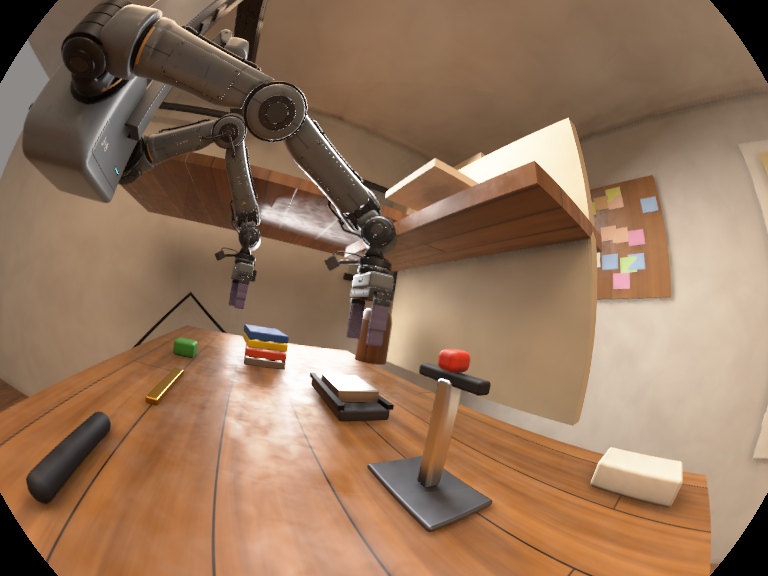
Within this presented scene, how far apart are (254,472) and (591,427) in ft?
6.06

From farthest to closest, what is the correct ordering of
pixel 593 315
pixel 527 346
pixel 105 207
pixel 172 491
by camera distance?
pixel 105 207 > pixel 527 346 > pixel 593 315 > pixel 172 491

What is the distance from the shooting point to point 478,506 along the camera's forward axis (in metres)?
0.19

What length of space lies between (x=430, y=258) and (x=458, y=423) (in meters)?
0.68

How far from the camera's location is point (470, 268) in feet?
2.98

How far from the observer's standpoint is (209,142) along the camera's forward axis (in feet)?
1.70

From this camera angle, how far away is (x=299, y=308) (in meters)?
1.74

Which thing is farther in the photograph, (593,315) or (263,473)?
(593,315)

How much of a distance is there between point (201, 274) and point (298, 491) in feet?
5.50

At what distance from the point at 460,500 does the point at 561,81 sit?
2048mm

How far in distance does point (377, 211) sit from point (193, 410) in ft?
1.65

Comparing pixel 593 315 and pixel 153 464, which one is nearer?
pixel 153 464

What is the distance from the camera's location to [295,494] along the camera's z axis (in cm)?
19.0

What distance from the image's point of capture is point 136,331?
116.9cm

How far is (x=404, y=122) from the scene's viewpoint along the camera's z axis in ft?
6.13

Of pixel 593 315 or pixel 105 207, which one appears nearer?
pixel 593 315

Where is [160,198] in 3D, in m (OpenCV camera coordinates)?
(-1.072, -0.429, 0.883)

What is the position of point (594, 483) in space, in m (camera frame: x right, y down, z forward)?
(0.268, 0.248, 0.188)

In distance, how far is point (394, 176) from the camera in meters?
2.14

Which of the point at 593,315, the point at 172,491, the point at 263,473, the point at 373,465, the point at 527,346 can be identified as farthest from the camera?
the point at 527,346

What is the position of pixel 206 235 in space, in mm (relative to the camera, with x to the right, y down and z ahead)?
(-1179, -349, 1442)

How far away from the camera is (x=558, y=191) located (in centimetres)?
42.6

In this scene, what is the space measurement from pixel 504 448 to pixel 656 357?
145.6 centimetres
